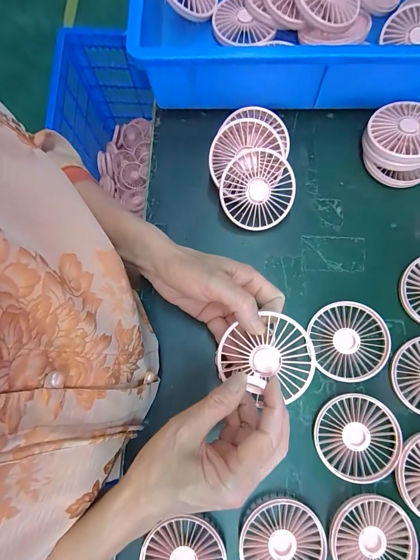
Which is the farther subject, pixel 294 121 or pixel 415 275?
pixel 294 121

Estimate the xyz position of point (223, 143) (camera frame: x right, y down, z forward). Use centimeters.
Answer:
(1.7, -15.5, 35.0)

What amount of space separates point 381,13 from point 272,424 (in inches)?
21.20

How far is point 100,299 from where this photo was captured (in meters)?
0.22

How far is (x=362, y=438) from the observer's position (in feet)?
0.91

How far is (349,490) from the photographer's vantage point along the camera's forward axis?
0.27m

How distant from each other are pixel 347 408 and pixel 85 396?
263 millimetres

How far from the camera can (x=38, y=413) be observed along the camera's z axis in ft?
0.57

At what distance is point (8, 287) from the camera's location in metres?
0.17

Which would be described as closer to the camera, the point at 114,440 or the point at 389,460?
the point at 114,440

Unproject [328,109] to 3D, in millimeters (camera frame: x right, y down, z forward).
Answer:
(156, -218, 391)

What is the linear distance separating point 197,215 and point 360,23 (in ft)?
1.02

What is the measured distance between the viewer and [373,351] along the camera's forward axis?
302 millimetres

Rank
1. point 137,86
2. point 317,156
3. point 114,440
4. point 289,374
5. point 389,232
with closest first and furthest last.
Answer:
point 114,440
point 289,374
point 389,232
point 317,156
point 137,86

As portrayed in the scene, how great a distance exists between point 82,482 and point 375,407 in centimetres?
29.1

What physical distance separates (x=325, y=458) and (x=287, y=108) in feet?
1.40

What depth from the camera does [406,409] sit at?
290mm

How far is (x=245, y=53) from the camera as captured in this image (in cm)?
32.6

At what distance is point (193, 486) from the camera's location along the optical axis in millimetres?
177

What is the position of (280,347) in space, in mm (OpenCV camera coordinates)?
(65, 63, 248)

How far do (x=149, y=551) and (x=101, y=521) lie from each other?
0.14 metres

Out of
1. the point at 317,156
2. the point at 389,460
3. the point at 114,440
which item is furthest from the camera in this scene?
the point at 317,156

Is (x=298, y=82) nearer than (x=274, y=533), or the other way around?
(x=274, y=533)
